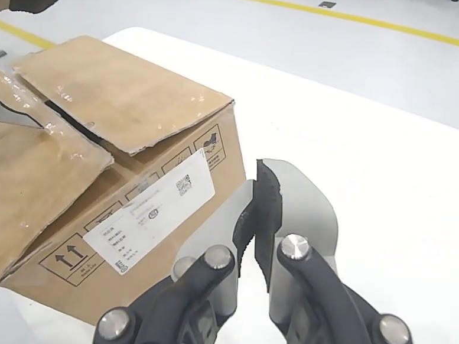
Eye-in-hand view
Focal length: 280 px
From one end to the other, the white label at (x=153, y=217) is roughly 12.5 cm.
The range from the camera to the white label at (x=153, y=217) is 26.9 cm.
